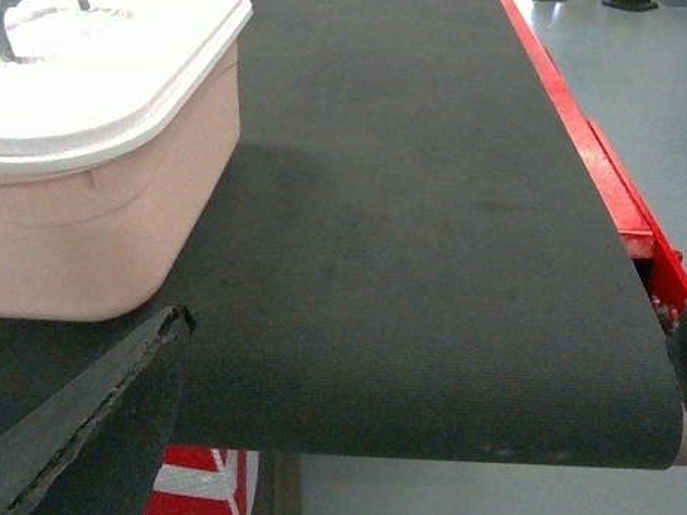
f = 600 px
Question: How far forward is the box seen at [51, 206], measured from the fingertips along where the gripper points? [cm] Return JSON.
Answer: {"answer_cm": 19.9}

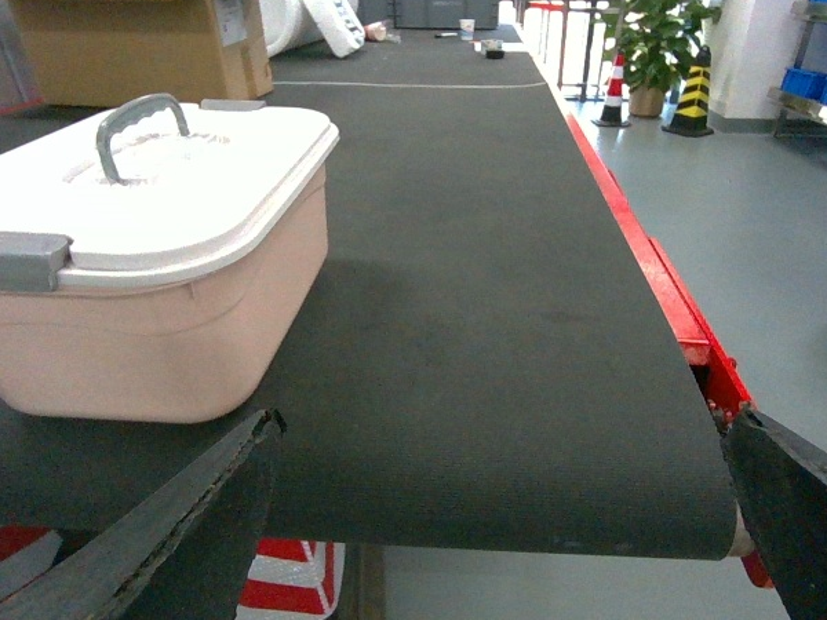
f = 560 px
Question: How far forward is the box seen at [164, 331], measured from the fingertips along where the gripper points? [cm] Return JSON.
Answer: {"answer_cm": 20.2}

